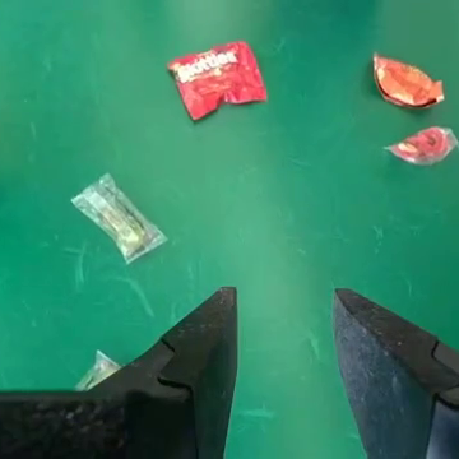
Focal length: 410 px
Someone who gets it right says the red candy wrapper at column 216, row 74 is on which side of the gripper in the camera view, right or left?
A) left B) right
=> A) left
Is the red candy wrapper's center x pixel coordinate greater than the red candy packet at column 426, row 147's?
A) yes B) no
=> B) no
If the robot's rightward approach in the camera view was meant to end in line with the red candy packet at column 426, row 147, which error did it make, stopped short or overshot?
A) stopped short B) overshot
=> A) stopped short
